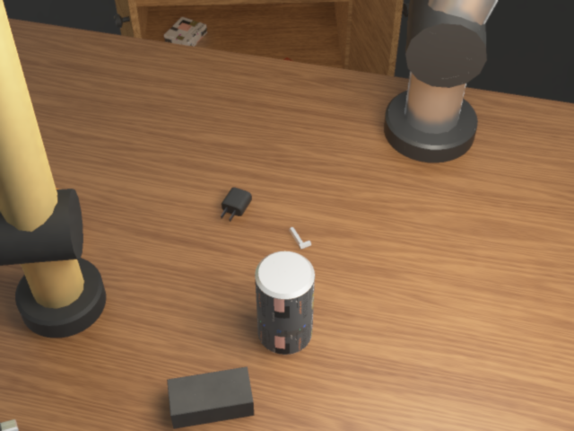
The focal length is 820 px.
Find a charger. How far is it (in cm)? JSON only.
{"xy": [236, 202], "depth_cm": 111.2}
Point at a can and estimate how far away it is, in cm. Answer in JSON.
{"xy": [284, 302], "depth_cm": 89.3}
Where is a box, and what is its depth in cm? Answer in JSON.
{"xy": [210, 397], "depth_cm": 90.6}
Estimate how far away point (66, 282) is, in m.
0.96
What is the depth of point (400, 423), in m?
0.92
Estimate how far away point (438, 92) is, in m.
1.12
